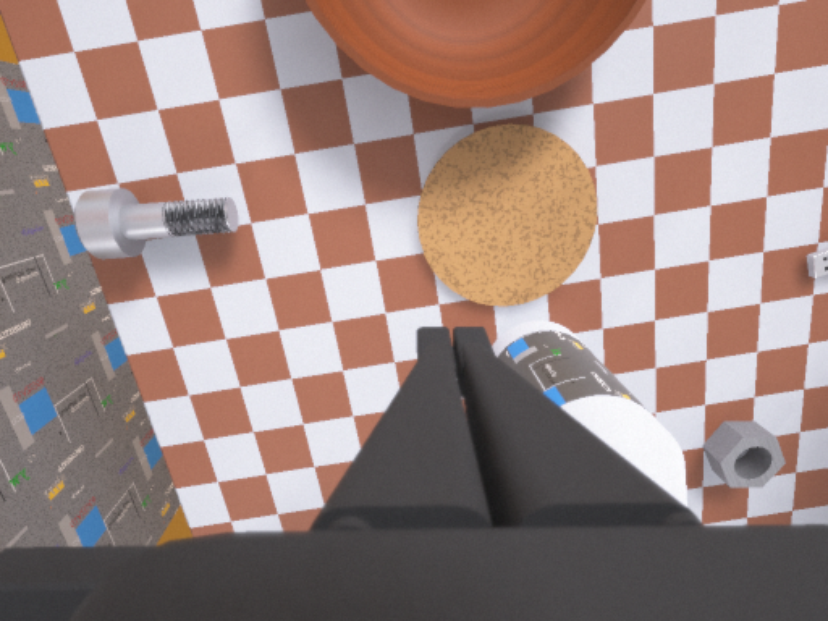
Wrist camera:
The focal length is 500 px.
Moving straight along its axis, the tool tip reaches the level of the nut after 11.2 cm.
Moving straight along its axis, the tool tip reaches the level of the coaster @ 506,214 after 11.1 cm.
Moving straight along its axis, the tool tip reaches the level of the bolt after 8.6 cm.
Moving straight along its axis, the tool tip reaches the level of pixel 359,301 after 11.2 cm.
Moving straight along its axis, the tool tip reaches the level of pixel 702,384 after 11.8 cm.
